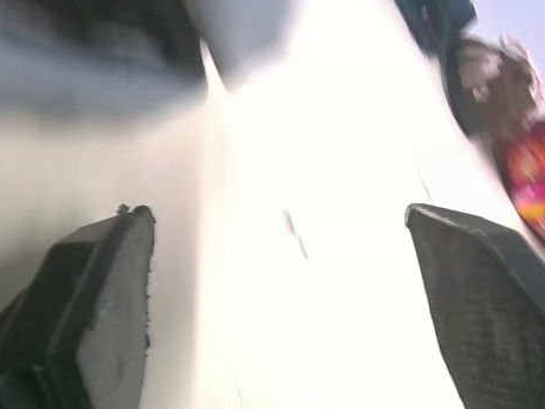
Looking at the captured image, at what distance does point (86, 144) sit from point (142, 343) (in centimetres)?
6.0

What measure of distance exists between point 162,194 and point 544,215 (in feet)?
1.700

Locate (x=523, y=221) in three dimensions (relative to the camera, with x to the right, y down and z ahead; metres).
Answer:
(0.287, 0.020, 0.554)

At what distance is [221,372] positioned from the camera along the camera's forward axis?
132 millimetres

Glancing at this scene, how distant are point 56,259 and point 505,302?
65mm

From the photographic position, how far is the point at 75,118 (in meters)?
0.119

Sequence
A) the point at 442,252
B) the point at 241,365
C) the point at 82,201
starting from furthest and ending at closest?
the point at 241,365 > the point at 82,201 > the point at 442,252

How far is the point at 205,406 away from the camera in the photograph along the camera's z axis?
12.2cm

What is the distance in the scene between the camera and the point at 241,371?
138mm

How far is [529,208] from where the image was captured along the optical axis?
54.2 centimetres

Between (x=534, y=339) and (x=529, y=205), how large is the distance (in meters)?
0.543

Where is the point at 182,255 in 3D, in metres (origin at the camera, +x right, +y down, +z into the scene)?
(-0.027, 0.015, 0.139)

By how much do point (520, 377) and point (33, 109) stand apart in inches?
4.36

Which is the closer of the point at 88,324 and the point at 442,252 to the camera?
the point at 88,324

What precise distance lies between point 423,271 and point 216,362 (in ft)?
0.217

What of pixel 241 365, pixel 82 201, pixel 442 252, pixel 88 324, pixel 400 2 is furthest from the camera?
pixel 400 2

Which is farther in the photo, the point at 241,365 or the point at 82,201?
the point at 241,365

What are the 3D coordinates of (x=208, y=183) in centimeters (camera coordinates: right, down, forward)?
(-2.2, -0.7, 16.0)

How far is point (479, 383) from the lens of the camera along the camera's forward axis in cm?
7.4

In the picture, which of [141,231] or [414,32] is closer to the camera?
[141,231]

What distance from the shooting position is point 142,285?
0.297 ft

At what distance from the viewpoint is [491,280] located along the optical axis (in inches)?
2.75

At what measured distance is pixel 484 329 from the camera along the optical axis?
72mm
